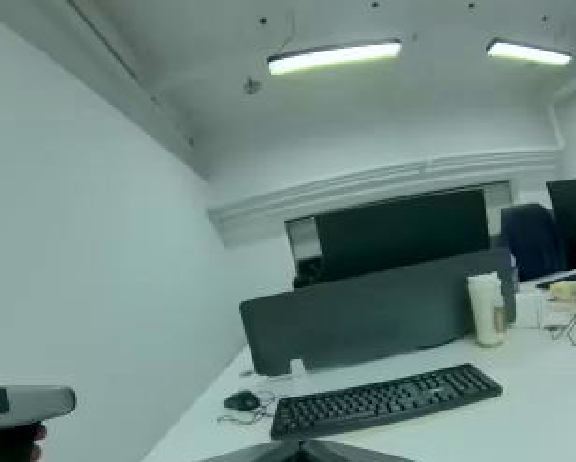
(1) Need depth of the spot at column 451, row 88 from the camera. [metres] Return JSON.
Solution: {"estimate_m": 3.77}
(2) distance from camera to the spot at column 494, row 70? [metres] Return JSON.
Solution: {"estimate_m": 3.38}
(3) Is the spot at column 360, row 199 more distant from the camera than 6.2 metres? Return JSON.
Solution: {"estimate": false}
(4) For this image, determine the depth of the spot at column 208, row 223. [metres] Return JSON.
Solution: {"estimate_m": 3.47}
